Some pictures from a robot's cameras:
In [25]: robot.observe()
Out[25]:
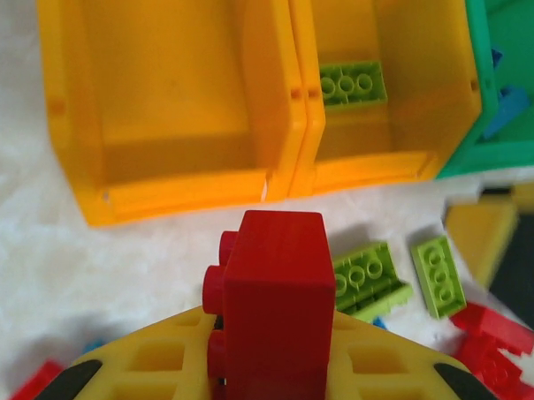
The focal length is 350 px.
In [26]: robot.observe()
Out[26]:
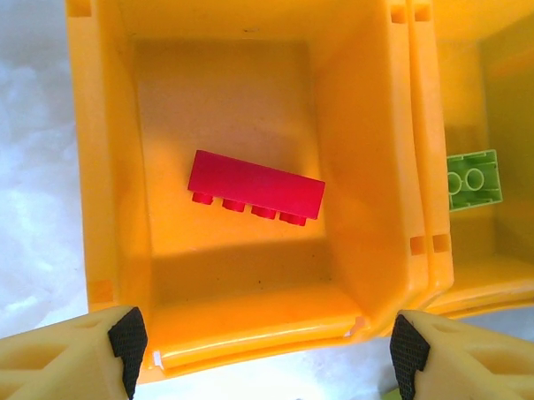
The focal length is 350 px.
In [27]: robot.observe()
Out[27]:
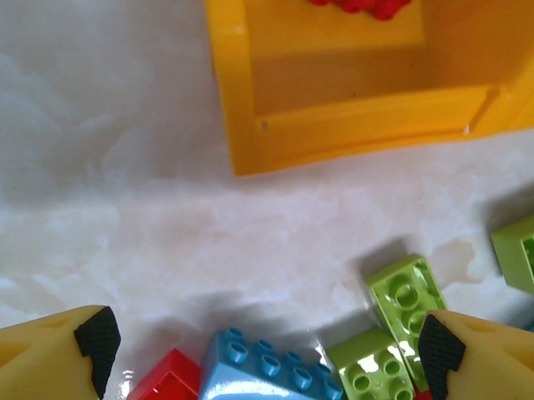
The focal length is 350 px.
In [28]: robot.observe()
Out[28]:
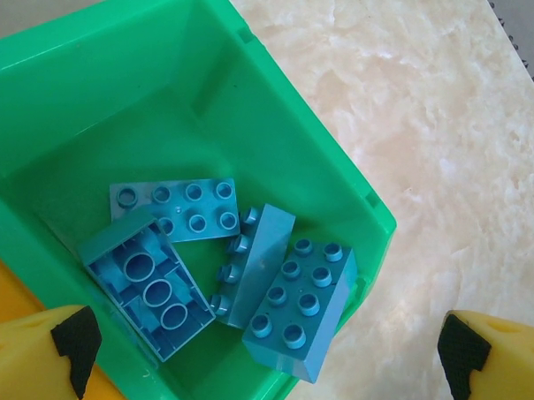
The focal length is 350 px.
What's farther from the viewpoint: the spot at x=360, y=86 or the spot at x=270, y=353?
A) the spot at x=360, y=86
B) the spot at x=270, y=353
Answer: A)
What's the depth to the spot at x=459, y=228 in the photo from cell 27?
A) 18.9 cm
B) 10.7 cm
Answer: A)
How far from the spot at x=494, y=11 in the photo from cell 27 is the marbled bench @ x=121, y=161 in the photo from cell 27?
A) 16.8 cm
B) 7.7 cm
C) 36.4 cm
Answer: A)
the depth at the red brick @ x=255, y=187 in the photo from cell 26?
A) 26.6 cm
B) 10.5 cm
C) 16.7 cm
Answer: C)
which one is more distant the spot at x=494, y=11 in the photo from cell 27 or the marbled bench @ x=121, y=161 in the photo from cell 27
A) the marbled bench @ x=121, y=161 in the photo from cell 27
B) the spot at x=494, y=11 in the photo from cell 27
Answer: A)
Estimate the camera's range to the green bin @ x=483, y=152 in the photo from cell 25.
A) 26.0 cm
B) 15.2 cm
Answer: A)
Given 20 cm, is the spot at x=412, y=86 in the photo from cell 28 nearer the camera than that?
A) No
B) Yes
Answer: A)
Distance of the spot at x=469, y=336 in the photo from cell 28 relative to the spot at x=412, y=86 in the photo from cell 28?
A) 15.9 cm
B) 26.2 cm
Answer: B)
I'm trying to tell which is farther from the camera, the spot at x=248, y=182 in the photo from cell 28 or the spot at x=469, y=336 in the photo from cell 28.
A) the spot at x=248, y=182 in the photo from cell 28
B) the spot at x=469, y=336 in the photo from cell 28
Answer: A)
